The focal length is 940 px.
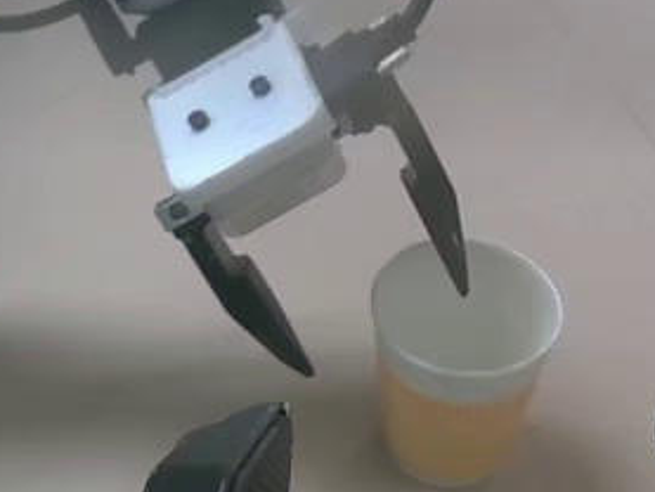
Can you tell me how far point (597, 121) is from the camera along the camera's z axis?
57.1 centimetres

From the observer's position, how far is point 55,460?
393mm

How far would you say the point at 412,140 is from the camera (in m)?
0.320

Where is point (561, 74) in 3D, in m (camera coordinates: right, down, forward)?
(0.152, -0.110, 0.607)

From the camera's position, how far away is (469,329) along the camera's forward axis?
36.2cm

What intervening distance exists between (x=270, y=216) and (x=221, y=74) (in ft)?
0.142

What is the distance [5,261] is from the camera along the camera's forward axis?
48.0 centimetres

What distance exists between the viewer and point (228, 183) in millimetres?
261

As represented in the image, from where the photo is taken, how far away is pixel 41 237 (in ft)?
1.611

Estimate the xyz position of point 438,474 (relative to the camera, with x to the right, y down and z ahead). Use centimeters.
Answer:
(4.5, 9.3, 37.0)

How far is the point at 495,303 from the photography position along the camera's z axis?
1.176 feet

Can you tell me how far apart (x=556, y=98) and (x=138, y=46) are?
35.4 cm

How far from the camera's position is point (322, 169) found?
10.80 inches

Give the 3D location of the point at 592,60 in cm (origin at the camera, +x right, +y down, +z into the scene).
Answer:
(17.6, -12.2, 62.0)
